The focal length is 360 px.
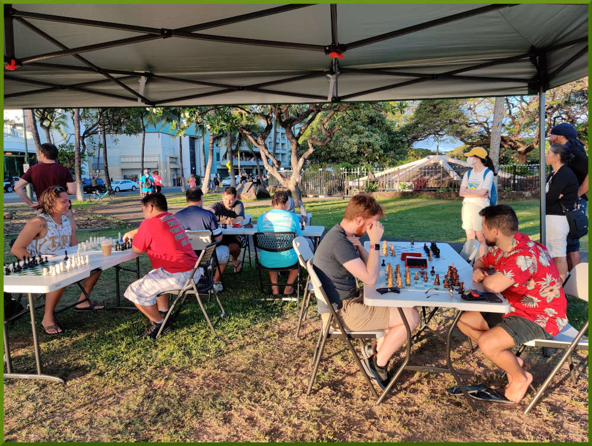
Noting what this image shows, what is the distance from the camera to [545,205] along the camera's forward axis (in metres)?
4.24

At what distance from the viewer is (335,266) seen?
2707mm

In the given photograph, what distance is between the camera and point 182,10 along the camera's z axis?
129 inches

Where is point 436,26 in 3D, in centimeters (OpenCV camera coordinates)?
(140, -195, 361)

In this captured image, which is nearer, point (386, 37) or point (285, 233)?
point (386, 37)

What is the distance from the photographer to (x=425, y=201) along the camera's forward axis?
1730 centimetres

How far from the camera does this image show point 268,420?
2467 millimetres

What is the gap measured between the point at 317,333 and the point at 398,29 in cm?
325

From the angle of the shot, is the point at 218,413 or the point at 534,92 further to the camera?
the point at 534,92

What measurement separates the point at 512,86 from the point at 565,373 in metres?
3.81

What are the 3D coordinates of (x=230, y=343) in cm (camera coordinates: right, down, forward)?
(-65, 119, 357)

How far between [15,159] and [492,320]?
49737 millimetres

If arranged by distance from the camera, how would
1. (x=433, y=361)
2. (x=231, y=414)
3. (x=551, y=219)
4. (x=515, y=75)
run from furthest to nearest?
(x=515, y=75) > (x=551, y=219) > (x=433, y=361) > (x=231, y=414)

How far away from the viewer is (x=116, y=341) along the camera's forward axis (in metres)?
3.60

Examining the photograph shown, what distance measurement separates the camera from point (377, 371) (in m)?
2.85

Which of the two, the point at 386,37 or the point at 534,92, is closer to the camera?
the point at 386,37

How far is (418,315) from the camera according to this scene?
2.83 meters

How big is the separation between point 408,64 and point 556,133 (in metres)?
1.90

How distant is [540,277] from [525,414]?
3.16ft

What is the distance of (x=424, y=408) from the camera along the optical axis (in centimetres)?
259

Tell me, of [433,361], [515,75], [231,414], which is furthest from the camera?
[515,75]

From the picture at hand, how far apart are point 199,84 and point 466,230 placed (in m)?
4.34

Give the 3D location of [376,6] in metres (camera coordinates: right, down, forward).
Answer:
(0.71, -1.90, 3.18)
